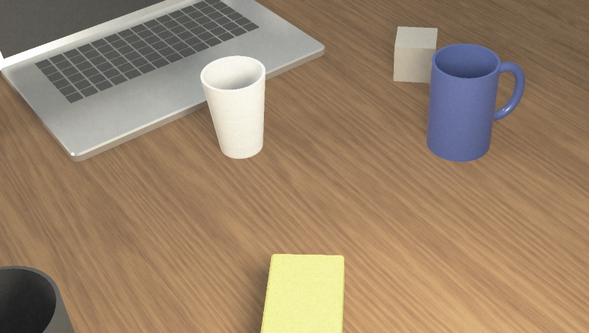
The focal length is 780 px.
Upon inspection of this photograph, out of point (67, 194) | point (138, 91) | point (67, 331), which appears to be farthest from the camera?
point (138, 91)

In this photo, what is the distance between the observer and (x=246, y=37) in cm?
100.0

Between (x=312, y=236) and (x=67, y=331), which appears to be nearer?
(x=67, y=331)

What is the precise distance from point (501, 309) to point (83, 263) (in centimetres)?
37.6

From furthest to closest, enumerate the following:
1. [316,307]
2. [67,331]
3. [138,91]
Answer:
1. [138,91]
2. [316,307]
3. [67,331]

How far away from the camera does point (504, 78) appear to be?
3.014 feet

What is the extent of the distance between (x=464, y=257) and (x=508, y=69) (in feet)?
0.673

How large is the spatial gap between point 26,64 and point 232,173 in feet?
1.134

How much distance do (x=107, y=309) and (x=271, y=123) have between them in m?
0.295

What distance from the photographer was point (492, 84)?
29.78 inches

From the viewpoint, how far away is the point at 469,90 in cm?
75.0

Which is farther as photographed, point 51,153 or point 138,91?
point 138,91

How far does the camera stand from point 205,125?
880 mm

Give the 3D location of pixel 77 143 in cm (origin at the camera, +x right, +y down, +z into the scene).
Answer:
(-23.4, -2.4, 84.6)

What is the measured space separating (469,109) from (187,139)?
30.5 centimetres

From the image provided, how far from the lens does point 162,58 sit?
97.0cm

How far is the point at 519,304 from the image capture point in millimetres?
660

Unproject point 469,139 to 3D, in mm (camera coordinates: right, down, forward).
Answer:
(176, -27, 789)

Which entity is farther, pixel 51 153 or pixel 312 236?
pixel 51 153

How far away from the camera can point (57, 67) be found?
38.14 inches

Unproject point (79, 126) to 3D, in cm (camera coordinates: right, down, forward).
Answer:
(-23.8, -4.4, 87.0)

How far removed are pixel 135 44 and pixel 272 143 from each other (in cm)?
26.8

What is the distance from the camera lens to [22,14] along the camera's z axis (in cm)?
97.8
